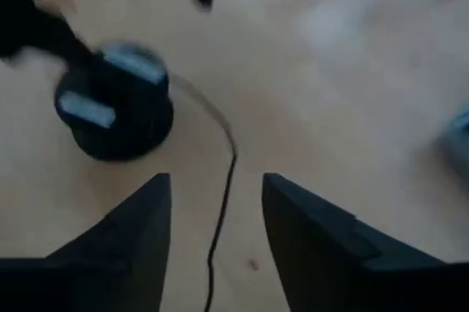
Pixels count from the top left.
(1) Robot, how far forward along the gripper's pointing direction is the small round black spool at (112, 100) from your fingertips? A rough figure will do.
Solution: 10 centimetres
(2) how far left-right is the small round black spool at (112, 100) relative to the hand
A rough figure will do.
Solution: 5 centimetres left
